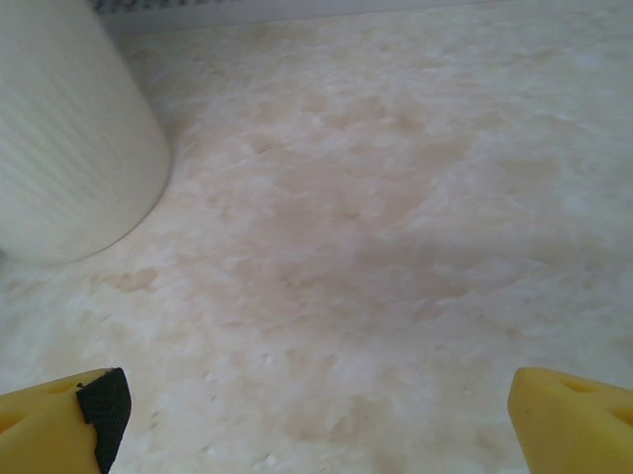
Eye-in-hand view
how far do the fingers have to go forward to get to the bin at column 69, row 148 24.6 cm
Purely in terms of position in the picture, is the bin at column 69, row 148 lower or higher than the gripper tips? higher
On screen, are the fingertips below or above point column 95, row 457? above
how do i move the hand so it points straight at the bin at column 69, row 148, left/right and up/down left 20.0 cm, up 0.4 cm
